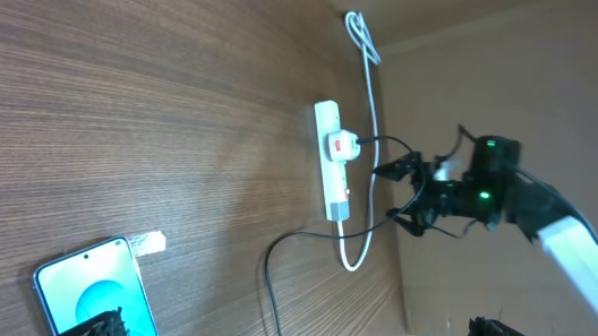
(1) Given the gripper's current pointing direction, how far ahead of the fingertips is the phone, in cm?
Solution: 13.9 cm
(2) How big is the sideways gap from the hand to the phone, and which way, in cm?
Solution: Left 15.4 cm
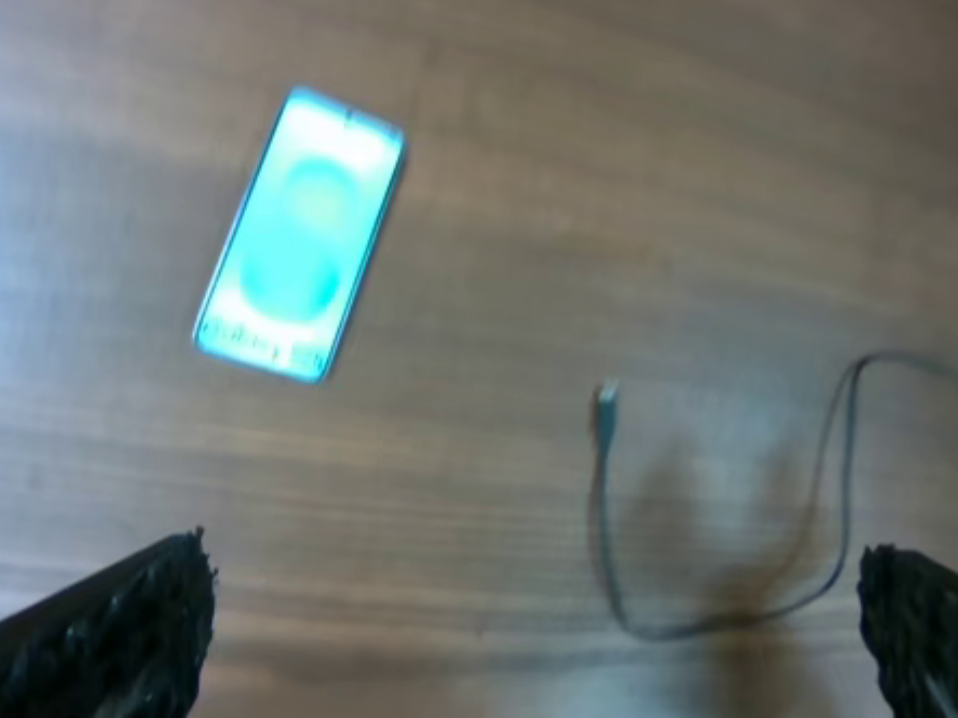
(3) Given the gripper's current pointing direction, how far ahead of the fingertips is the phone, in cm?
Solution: 29.6 cm
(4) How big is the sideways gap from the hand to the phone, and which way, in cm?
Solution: Left 13.9 cm
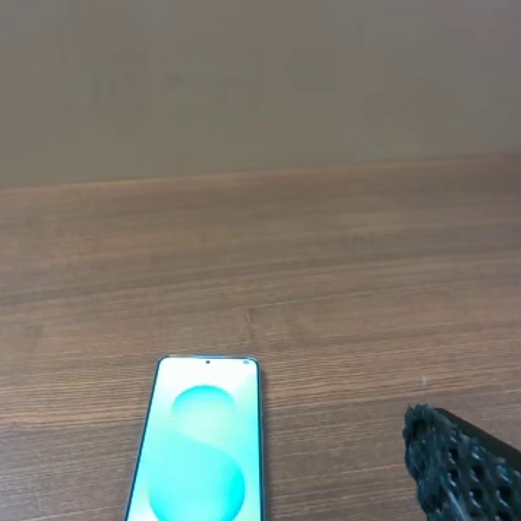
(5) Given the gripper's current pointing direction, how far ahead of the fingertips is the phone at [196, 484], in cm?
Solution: 10.2 cm
